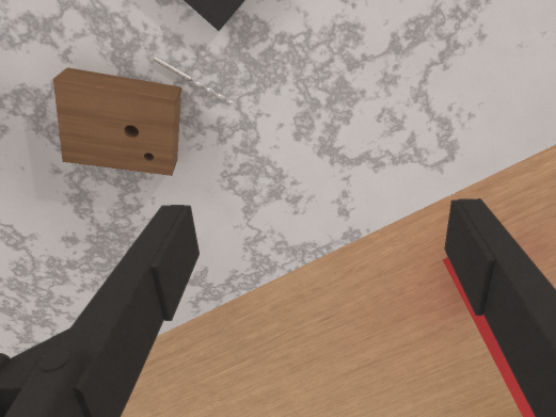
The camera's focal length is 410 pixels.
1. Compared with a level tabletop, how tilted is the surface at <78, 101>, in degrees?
0 degrees.
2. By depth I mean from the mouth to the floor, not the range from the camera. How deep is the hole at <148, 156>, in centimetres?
0.6 centimetres.
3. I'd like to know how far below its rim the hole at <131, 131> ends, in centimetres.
1.1 centimetres.
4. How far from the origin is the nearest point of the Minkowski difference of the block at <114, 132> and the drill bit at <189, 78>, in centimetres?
0.7 centimetres.
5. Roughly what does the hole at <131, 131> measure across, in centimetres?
0.9 centimetres.
